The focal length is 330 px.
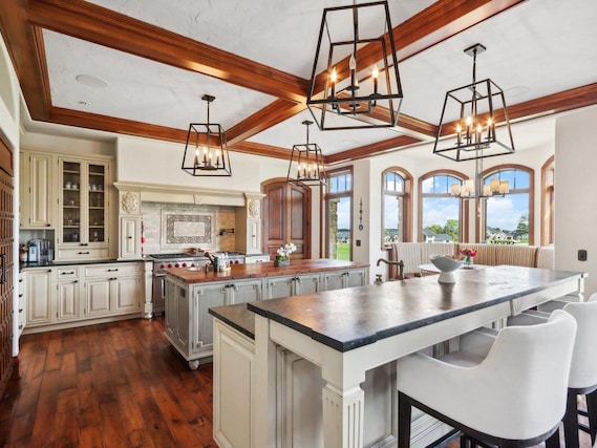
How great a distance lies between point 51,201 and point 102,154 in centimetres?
102

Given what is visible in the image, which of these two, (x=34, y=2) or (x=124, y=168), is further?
(x=124, y=168)

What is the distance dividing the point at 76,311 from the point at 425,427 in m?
4.62

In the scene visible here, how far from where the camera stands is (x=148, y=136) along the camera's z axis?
199 inches

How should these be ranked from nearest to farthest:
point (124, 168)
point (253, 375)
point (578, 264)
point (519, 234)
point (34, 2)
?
point (253, 375) < point (34, 2) < point (578, 264) < point (124, 168) < point (519, 234)

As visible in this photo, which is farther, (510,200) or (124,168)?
(510,200)

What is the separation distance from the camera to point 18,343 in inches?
149

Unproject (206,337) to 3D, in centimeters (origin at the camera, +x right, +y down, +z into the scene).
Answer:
(-94, 116, 341)

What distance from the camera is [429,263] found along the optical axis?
6.23 meters

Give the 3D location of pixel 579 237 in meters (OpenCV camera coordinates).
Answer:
(3.28, 0.16, 3.73)

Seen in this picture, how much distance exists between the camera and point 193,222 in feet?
20.3

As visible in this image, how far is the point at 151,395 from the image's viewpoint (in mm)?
2835

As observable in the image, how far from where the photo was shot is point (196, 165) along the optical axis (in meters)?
3.76

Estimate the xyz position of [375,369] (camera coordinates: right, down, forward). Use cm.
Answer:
(44, 83, 185)

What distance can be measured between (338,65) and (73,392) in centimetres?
363

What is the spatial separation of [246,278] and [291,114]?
1.98 metres

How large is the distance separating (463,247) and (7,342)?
692 centimetres

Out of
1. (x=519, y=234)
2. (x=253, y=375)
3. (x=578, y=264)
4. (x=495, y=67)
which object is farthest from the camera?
(x=519, y=234)

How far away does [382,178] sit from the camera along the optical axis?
270 inches

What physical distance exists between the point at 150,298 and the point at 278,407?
13.6 ft

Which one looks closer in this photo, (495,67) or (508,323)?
(508,323)

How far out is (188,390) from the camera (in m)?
2.91

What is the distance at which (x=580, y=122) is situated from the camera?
145 inches
